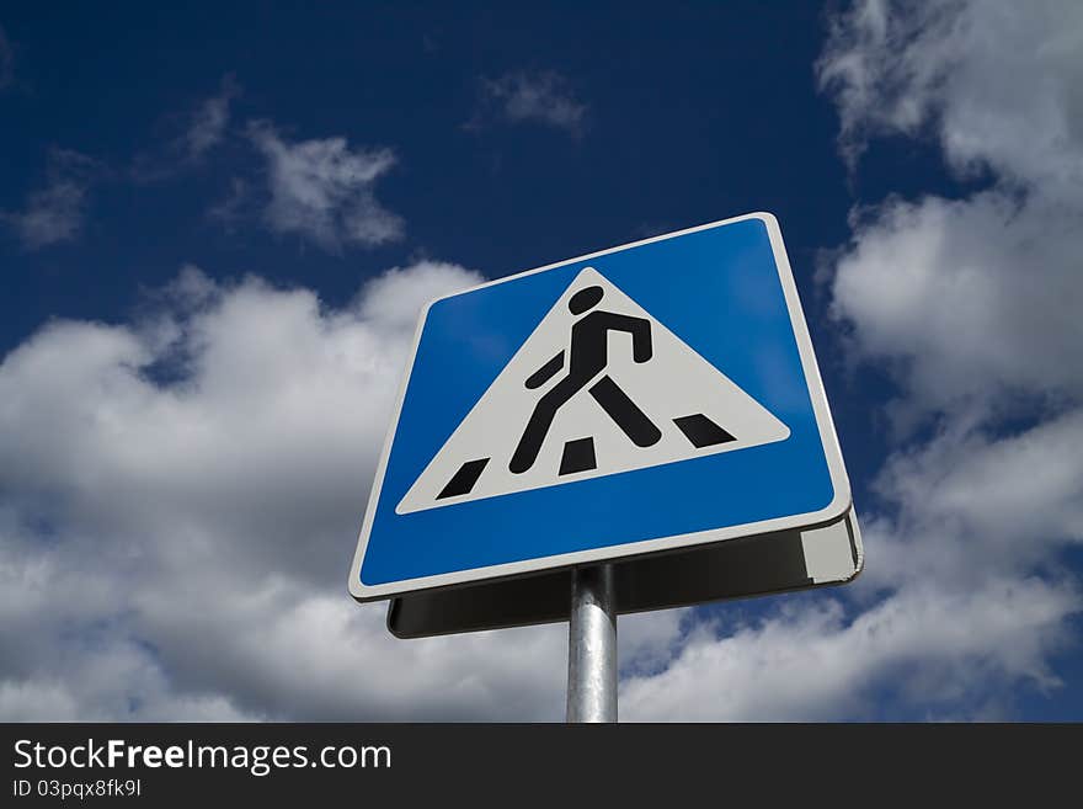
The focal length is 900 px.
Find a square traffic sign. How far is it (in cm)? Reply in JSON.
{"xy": [604, 418], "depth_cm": 132.2}
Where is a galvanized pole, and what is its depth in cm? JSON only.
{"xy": [592, 647], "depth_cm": 112.5}
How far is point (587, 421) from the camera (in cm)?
132.7
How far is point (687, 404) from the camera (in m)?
1.306
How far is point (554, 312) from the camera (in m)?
1.567
